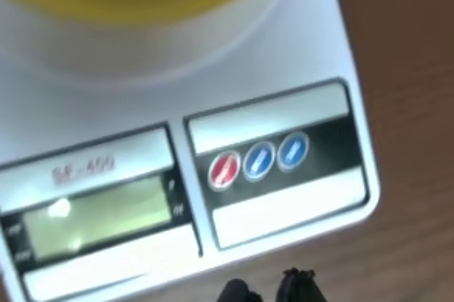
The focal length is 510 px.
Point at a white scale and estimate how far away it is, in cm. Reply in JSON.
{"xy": [151, 177], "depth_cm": 19.3}
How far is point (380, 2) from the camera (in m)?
0.23
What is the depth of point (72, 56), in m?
0.18
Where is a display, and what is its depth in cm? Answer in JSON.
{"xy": [123, 209], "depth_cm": 19.1}
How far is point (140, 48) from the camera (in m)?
0.18
